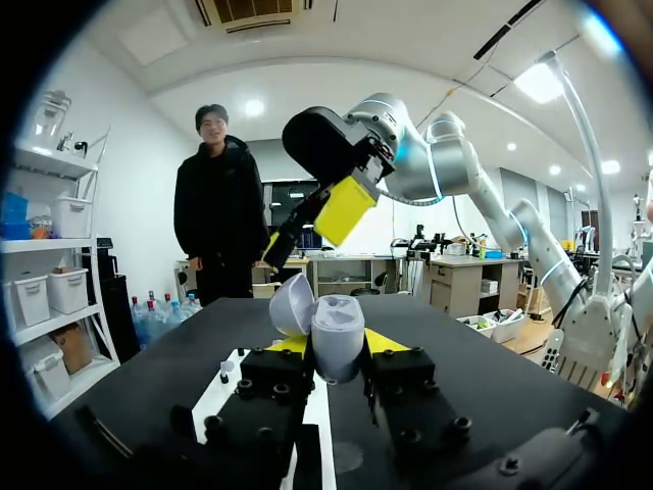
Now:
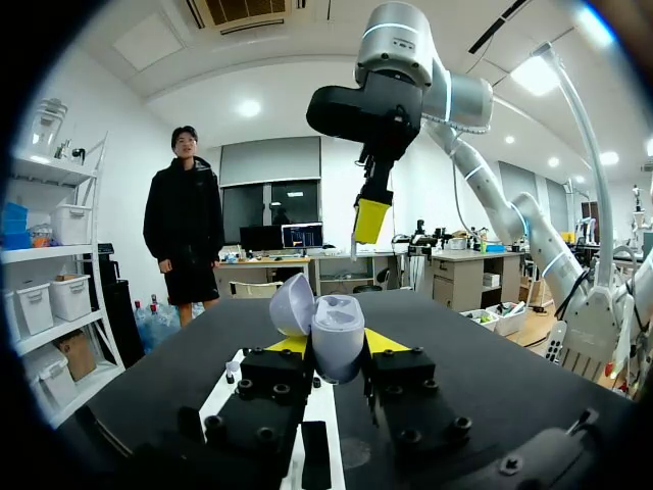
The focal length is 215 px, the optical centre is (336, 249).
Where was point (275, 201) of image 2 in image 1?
[276, 202]
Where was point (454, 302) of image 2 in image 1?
[451, 308]
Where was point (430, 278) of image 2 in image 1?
[428, 283]
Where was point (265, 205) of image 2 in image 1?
[266, 205]
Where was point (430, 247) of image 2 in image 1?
[428, 252]
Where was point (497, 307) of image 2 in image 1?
[494, 314]
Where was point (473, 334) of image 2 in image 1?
[471, 339]
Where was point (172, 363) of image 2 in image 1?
[167, 361]
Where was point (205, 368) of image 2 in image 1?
[199, 366]
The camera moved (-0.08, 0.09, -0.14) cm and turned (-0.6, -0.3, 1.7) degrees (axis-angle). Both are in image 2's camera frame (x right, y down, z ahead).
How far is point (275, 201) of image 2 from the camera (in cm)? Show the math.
Match in image 1: (276, 202)
Lens distortion: small
With the camera's turn undone = (276, 202) rotated by (0.6, 0.3, -1.7) degrees = (276, 201)
Shift in x = 276 - 275 = 1 px, too small to triangulate
Depth: about 310.0 cm
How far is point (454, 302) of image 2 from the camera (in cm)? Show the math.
Match in image 1: (451, 308)
Lens distortion: too large to triangulate
Depth: about 162.4 cm
